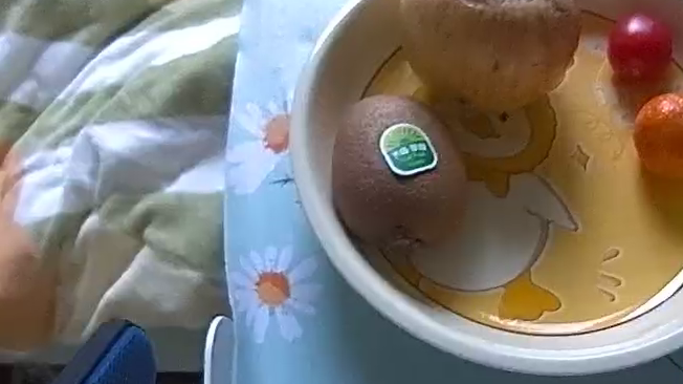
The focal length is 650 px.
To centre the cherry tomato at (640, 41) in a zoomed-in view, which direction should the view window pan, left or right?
right
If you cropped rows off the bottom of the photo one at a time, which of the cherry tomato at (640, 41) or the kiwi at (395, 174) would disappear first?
the kiwi
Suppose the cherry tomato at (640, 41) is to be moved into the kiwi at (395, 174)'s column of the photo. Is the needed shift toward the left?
yes
